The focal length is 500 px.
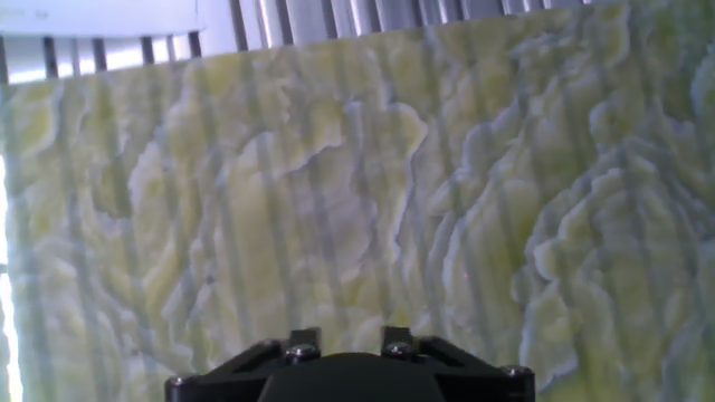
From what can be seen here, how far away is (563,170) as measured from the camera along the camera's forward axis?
0.459 metres

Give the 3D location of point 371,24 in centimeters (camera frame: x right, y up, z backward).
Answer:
(0.9, 15.5, -45.4)

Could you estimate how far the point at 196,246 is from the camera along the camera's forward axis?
0.422m

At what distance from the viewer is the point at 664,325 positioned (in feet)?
1.492

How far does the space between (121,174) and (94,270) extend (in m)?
0.081

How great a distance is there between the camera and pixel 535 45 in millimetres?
467

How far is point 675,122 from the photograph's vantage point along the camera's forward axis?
474mm

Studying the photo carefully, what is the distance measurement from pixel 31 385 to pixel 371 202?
0.309 meters

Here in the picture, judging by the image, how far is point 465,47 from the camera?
0.460 meters

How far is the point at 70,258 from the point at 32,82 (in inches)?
5.93

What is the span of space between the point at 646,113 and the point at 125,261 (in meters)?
0.479

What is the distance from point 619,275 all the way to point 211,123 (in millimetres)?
384

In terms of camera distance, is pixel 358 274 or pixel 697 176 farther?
pixel 697 176

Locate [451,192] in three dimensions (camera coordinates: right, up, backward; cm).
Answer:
(8.1, 0.4, -44.7)

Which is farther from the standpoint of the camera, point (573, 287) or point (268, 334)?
point (573, 287)

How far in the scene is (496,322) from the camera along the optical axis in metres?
0.440

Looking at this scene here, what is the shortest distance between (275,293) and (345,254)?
67 mm

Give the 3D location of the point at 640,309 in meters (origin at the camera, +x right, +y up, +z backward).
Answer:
(0.250, -0.101, -0.454)

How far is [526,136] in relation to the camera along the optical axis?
458mm

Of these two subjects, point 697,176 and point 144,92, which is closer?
point 144,92

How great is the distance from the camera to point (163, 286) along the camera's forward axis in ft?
1.369
